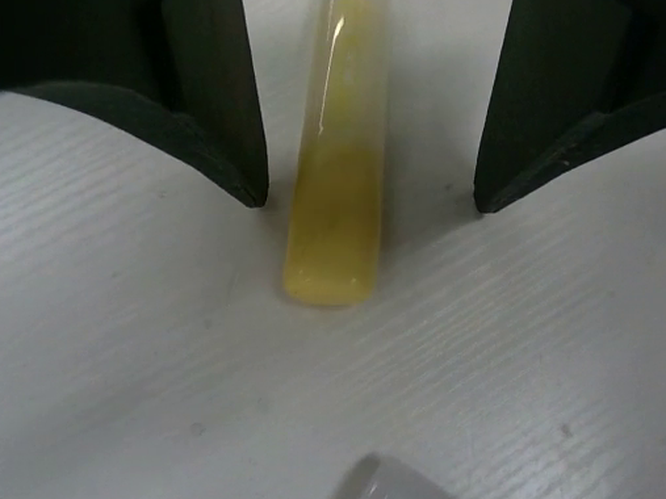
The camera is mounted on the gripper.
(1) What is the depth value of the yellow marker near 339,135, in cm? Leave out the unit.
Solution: 14.7
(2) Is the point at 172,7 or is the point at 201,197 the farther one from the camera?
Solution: point at 201,197
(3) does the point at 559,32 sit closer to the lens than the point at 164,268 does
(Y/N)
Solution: Y
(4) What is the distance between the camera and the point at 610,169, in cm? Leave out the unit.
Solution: 14.9
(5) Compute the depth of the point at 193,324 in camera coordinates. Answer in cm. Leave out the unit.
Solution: 13.7
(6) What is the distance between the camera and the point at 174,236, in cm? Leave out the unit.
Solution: 14.6
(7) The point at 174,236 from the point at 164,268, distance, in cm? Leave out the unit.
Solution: 1.0
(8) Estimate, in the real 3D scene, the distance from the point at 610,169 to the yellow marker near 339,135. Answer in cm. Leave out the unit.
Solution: 8.1
